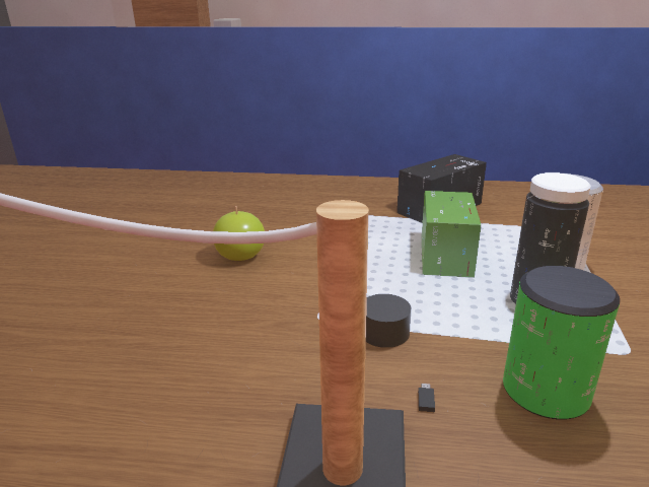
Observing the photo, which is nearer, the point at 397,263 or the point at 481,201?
the point at 397,263

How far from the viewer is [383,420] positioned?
399 mm

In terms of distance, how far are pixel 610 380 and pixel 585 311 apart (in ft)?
0.447

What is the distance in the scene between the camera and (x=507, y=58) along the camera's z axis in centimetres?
98.8

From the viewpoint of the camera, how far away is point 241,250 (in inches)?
25.57

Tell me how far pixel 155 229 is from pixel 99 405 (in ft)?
0.771

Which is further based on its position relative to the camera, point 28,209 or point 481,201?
point 481,201

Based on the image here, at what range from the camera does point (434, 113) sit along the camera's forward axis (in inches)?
41.48

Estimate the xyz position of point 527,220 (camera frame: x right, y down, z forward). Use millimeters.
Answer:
(213, -24, 521)

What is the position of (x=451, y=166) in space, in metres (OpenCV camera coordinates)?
(0.204, -0.122, 0.799)

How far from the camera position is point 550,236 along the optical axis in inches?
19.89

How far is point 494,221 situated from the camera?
785mm

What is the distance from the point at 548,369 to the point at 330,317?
0.692 ft

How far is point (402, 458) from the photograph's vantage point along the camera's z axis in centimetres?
36.6

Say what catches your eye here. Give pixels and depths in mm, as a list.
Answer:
- can [559,340]: 379 mm
- jar [551,224]: 500 mm
- cap [387,320]: 494 mm
- plug [426,398]: 433 mm

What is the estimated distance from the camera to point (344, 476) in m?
0.343

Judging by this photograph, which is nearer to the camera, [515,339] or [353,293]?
[353,293]

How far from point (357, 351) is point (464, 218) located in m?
0.359
